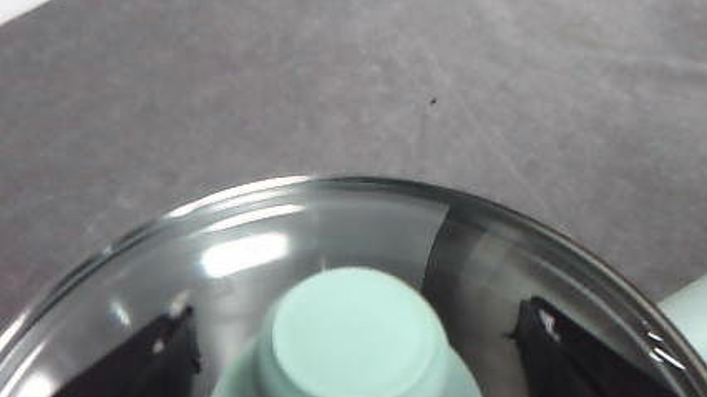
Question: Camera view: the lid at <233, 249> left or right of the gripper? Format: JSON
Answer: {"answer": "left"}

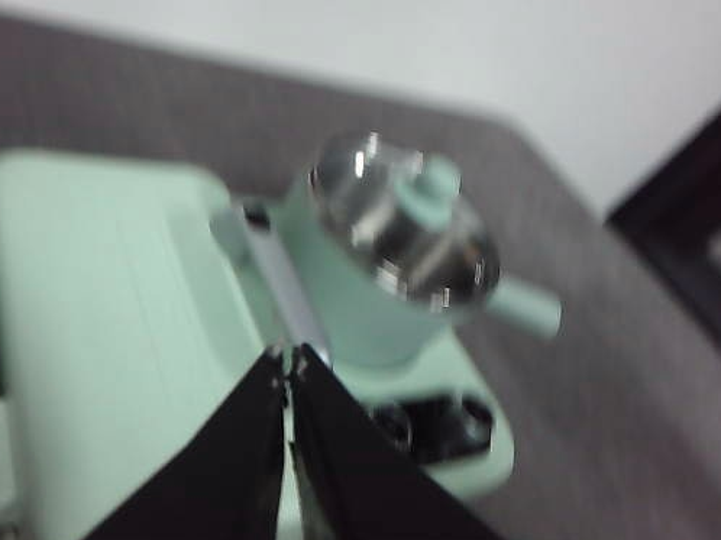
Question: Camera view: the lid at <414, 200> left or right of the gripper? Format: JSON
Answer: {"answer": "right"}

